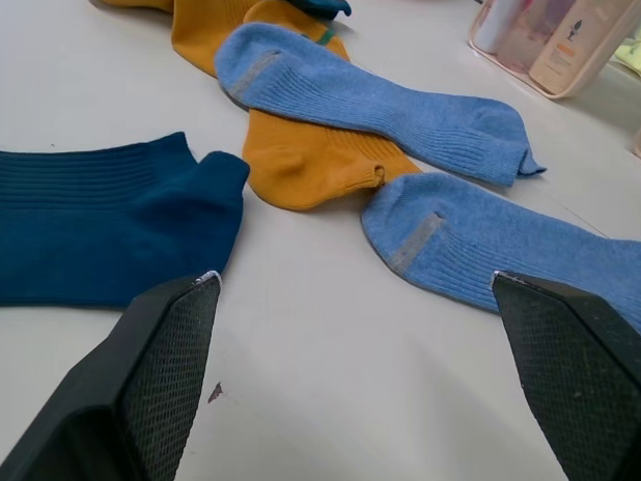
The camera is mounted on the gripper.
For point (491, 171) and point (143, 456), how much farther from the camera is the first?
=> The depth offset of point (491, 171) relative to point (143, 456) is 17cm.
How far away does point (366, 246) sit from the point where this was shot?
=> From where the picture was taken, point (366, 246) is about 19cm away.
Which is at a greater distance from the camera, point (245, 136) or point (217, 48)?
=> Of point (245, 136) and point (217, 48), the more distant from the viewpoint is point (217, 48).
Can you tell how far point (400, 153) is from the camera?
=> The distance from the camera to point (400, 153) comes out to 24cm.
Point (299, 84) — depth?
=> The range from the camera to point (299, 84) is 25cm.
